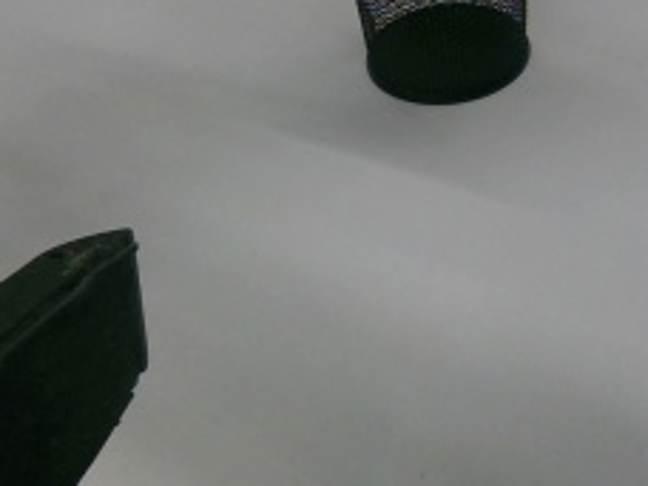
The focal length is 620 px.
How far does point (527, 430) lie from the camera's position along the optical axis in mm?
181

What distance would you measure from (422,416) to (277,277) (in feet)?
0.260

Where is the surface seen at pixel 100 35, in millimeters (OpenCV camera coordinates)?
(-140, -132, 398)

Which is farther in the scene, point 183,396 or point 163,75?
point 163,75

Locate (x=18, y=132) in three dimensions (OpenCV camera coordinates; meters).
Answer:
(-0.161, -0.060, 0.342)

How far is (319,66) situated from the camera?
327 millimetres

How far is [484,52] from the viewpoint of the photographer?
26.8 cm

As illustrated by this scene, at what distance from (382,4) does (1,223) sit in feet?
0.648

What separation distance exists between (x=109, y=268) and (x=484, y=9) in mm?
223

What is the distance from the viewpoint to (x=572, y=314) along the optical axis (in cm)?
20.1

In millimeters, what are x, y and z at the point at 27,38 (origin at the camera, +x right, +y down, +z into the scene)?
(-192, -134, 415)

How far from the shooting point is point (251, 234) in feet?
0.845

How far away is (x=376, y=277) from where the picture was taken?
0.753ft

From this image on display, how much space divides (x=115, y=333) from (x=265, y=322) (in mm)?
151

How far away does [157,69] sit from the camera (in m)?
0.357

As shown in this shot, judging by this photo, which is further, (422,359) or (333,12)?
(333,12)

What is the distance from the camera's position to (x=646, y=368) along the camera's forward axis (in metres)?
0.184

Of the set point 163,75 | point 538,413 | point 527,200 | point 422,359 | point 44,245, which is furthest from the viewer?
point 163,75

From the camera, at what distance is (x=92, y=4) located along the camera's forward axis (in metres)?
0.432

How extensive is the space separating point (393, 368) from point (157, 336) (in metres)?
0.088

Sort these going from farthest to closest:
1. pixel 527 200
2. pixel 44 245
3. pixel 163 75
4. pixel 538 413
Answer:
pixel 163 75
pixel 44 245
pixel 527 200
pixel 538 413

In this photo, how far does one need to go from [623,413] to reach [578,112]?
5.52 inches

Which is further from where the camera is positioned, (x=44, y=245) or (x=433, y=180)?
(x=44, y=245)
